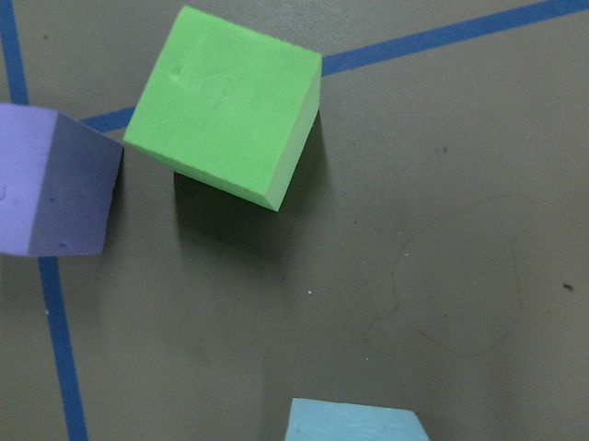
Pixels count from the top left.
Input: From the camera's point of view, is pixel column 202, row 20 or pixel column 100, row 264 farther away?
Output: Pixel column 100, row 264.
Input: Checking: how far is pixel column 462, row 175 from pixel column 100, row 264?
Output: 19.2 cm.
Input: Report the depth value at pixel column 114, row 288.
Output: 22.1 cm.
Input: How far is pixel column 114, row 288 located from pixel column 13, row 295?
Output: 5.5 cm.
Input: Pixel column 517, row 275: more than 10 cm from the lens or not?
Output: Yes.
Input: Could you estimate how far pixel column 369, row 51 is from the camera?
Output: 22.3 cm.
